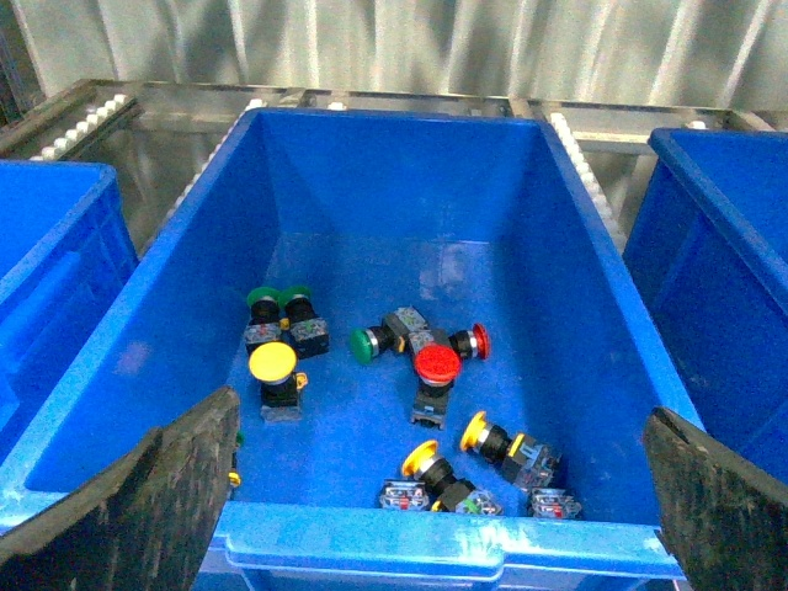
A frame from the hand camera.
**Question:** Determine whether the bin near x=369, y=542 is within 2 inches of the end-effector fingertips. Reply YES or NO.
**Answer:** NO

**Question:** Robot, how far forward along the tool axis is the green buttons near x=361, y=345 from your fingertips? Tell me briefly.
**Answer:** Approx. 13.3 inches.

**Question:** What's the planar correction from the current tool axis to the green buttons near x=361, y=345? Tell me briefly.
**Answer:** You'd move 1.6 inches to the left and 8.6 inches down.

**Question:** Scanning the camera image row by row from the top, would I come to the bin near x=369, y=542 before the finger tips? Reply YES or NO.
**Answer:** NO.

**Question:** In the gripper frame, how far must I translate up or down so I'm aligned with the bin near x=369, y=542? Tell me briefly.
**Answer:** Shift 5.0 inches down.

